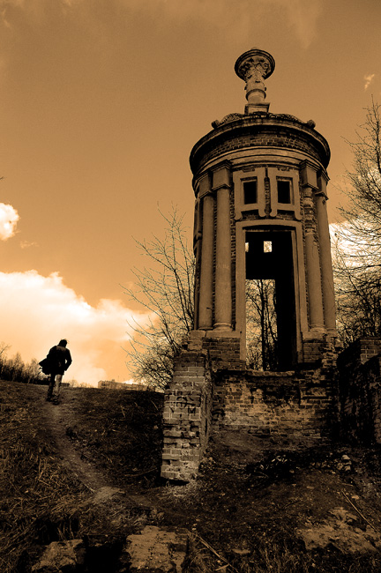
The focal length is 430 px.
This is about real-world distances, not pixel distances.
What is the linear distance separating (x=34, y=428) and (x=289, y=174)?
7.86 m

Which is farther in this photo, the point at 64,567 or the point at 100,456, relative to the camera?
the point at 100,456

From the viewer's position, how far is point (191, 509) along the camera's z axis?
19.9ft

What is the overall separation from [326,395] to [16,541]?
5.68m

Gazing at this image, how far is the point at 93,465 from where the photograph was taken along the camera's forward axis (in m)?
7.60

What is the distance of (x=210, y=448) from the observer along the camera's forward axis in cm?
749

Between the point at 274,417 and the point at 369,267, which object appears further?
the point at 369,267

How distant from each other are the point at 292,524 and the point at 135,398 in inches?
232

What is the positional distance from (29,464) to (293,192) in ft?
25.6

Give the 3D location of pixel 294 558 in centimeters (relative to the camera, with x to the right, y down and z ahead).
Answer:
(112, 294, 468)

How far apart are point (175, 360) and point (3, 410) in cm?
423

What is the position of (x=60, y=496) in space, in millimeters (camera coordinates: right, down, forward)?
(-1884, 3047, 6273)

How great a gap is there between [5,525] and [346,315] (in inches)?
361

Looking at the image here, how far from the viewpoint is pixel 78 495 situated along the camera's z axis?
636cm

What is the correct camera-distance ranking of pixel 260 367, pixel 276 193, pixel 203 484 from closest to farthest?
pixel 203 484
pixel 276 193
pixel 260 367

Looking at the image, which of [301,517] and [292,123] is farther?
[292,123]

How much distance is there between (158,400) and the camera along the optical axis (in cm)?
1041

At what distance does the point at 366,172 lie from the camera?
36.4 feet

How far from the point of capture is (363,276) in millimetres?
11047

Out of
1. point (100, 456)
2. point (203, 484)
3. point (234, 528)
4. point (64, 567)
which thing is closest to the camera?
point (64, 567)

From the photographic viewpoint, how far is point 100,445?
8.27m

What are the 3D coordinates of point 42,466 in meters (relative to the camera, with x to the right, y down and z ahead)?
(-2.40, 2.93, 7.03)

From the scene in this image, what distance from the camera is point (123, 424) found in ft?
30.0
